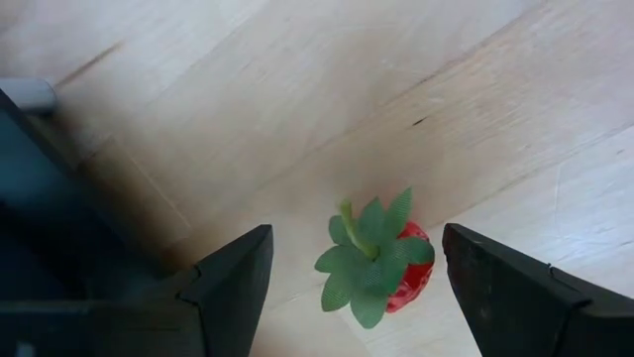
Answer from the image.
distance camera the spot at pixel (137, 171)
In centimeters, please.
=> About 12.2 cm.
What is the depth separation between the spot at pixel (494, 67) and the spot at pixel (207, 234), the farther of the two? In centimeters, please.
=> My estimate is 3.3 cm.
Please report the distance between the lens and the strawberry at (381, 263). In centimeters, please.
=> 10.1 cm from the camera.
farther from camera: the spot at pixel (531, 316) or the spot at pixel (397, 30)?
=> The spot at pixel (397, 30).
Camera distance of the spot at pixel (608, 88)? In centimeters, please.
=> It's 9.5 cm away.
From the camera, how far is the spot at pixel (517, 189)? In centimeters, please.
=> Around 10.9 cm.
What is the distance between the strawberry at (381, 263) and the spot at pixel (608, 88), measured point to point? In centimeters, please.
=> My estimate is 8.6 cm.
